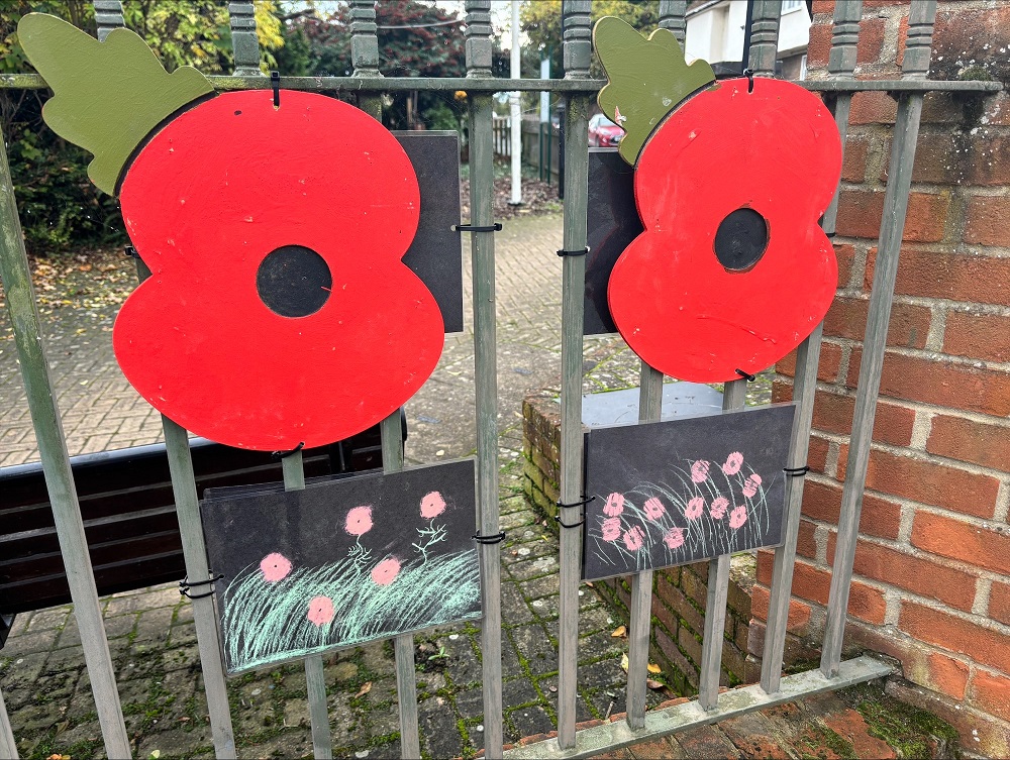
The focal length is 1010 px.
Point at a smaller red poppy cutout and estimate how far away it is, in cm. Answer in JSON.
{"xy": [729, 233], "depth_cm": 129.0}
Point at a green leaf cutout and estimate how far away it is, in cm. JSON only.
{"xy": [104, 90], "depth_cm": 101.7}
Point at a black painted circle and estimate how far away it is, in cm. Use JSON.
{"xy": [294, 281], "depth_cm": 112.3}
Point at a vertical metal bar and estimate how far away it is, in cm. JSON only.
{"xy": [642, 577], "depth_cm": 140.7}
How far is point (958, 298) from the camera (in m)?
1.424
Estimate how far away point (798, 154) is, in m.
1.289
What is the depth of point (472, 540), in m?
1.317
